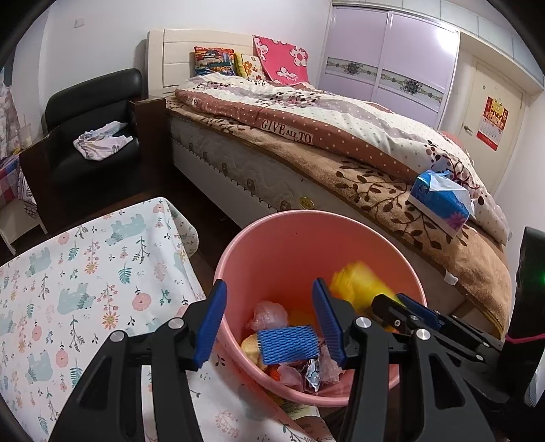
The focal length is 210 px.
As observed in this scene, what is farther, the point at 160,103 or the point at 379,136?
the point at 160,103

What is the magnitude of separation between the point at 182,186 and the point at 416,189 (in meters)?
1.205

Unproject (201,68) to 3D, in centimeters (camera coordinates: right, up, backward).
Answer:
(-55.0, 128.3, -122.1)

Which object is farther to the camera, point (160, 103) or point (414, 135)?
point (160, 103)

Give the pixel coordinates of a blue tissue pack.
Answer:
(441, 201)

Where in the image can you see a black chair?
(92,116)

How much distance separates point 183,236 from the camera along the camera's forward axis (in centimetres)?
39.5

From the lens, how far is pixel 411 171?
39.9cm

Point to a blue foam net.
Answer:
(288, 343)

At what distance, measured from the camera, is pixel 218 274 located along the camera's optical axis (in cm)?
17.6

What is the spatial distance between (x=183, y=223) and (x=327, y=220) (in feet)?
0.871

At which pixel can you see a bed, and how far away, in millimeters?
(341, 150), 471 millimeters

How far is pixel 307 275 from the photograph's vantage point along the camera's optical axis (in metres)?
0.311

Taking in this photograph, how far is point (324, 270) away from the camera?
302mm

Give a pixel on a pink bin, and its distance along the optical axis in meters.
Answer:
(238,258), 0.214 meters

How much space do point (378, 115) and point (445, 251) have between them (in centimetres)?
44.0

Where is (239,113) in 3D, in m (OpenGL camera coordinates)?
(-0.111, 0.411, -0.646)

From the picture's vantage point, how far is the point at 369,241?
0.841 ft

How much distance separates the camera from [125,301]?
17.4 cm

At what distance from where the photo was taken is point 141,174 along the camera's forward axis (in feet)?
3.290
